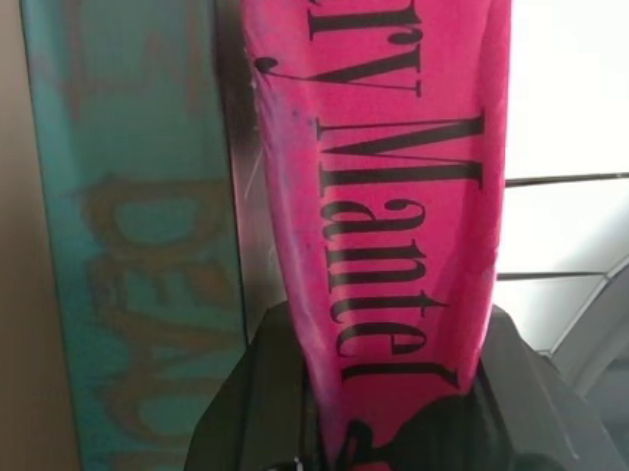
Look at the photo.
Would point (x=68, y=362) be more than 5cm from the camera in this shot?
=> Yes.
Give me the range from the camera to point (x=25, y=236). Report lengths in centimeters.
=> 8.6cm.
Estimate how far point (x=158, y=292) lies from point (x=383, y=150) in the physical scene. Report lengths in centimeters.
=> 4.5cm.
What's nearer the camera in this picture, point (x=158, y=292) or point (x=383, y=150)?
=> Point (x=383, y=150).
